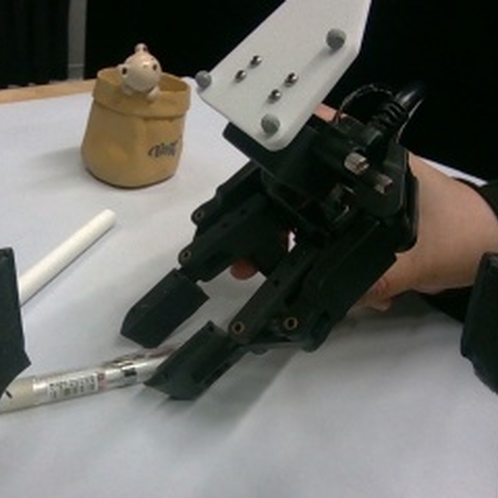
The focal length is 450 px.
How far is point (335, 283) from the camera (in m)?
0.167
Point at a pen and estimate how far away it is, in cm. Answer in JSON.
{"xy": [36, 389], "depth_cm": 18.6}
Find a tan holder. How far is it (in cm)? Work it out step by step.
Position in the image: (133, 137)
Endpoints: (88, 120), (182, 136)
Apparent span = √((182 − 88)² + (136 − 120)²) = 95 px
Physical span ≈ 7.5 cm
Depth = focal length × physical span / apparent span = 450 × 7.5 / 95 = 35.5 cm
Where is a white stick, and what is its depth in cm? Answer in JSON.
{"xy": [57, 260], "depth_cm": 25.6}
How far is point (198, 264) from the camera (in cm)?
21.5
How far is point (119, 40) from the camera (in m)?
1.532
